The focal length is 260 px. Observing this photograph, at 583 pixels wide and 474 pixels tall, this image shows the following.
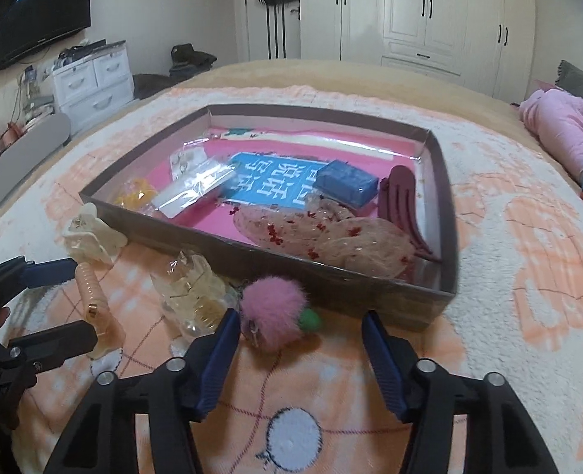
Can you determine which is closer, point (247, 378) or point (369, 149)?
point (247, 378)

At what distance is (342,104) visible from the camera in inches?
15.29

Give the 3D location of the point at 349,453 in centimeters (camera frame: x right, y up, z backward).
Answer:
(2.4, -9.1, -7.7)

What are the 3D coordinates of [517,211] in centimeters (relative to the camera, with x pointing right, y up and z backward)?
(23.9, 3.3, -19.0)

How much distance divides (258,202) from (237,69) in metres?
1.07

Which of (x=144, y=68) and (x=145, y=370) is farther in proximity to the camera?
(x=144, y=68)

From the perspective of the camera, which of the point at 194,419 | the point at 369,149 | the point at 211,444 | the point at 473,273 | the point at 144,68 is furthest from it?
the point at 144,68

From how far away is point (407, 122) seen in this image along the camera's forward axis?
33.4cm

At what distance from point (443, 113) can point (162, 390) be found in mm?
617

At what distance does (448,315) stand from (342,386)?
0.246ft

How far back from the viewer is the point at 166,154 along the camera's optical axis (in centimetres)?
27.7

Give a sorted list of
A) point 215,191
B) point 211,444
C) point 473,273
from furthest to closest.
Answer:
point 215,191 > point 473,273 > point 211,444

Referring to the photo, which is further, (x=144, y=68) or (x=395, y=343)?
(x=144, y=68)

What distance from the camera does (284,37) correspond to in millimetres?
2361

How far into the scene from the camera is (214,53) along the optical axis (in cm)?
224.7

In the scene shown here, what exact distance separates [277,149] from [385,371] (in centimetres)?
24.9

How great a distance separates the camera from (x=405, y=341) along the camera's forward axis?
84mm

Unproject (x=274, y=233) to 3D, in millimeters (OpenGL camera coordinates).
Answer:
(-8, 2, -127)

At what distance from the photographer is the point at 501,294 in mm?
125

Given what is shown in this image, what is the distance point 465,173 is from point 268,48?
10.710ft

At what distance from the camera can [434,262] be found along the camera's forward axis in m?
0.13

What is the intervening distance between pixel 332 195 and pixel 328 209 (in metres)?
0.02

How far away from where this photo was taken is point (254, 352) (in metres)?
0.12
